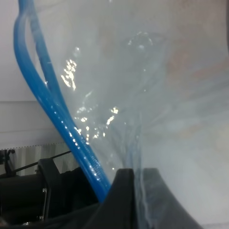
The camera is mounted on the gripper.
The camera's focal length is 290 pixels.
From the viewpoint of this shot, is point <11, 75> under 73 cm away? no
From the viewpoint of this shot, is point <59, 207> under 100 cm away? yes
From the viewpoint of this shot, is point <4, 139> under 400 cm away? yes
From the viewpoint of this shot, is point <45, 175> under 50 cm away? no
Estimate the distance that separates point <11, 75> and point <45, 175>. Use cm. 53.6 cm
